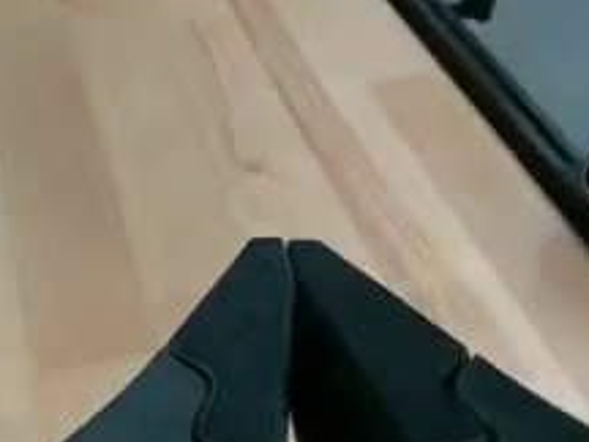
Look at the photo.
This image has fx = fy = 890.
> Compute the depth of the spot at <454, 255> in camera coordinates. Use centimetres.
About 38.5 cm.
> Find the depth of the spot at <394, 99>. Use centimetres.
About 45.7 cm.
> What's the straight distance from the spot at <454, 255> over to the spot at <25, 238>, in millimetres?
That's roughly 179 mm.
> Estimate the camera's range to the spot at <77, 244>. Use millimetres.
About 360 mm.
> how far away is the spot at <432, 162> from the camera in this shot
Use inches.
The camera is 16.7 in from the spot at <432, 162>.
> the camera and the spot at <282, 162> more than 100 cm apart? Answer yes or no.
no
